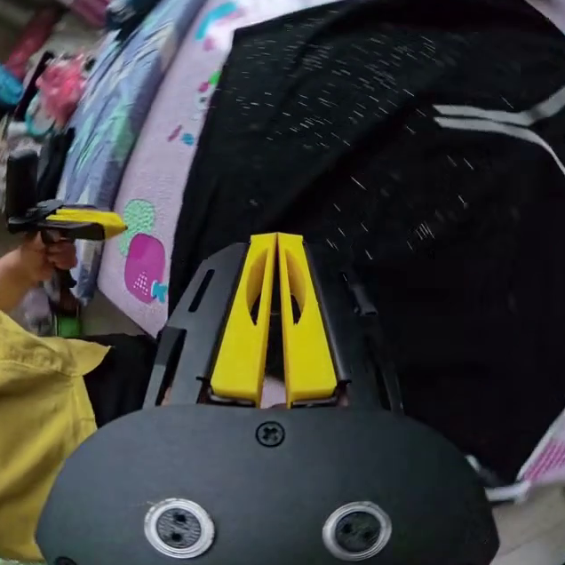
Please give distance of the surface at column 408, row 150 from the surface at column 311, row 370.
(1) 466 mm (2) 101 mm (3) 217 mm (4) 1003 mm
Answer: (3)
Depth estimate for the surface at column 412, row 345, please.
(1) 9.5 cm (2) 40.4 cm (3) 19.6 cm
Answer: (3)
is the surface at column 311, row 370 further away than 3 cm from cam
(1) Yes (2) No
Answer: (1)
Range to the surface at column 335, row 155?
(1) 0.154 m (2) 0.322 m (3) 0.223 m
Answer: (3)
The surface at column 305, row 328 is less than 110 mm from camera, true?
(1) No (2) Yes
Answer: (2)
